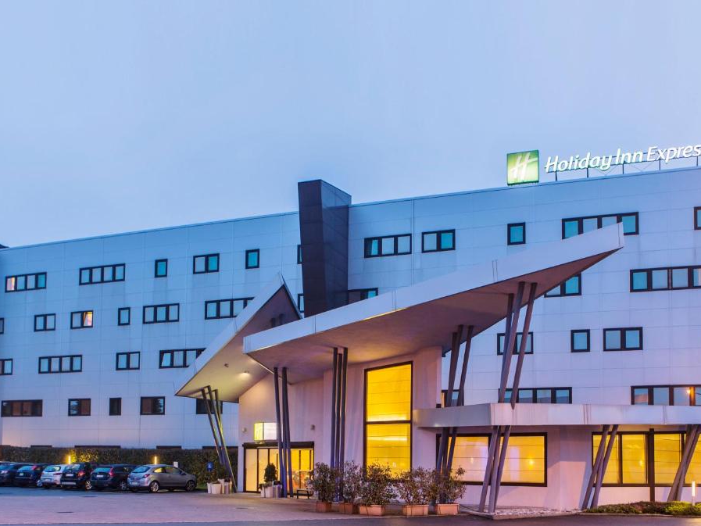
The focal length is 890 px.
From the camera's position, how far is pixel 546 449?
24201 millimetres

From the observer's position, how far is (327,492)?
933 inches

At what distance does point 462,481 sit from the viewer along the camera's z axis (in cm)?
2596

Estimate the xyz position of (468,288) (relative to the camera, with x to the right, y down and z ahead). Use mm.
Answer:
(2564, 544, 19482)

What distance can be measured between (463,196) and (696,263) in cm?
1059

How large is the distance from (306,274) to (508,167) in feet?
35.1

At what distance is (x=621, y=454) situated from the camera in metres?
26.9

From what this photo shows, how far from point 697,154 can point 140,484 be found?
27.9 metres

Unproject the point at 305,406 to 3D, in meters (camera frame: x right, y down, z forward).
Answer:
(-1.65, 5.21, 32.55)

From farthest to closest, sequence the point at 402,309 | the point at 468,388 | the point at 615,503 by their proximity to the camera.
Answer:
the point at 468,388 > the point at 615,503 > the point at 402,309

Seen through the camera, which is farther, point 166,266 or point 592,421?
point 166,266

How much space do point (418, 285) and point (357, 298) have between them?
77.9 ft

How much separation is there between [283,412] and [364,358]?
5019 millimetres

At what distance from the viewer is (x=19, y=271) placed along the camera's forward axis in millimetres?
55280

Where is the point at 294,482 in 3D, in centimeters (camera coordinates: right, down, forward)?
(-204, 797, 3241)

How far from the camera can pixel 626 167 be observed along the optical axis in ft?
173

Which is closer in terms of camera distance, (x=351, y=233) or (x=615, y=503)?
(x=615, y=503)

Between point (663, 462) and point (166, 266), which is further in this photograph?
point (166, 266)

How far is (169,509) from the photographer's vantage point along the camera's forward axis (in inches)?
965

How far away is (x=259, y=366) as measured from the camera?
31874 mm

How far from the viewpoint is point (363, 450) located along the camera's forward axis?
2694 centimetres

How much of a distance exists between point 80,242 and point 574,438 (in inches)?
1464

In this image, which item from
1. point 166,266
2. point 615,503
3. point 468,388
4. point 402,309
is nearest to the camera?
point 402,309
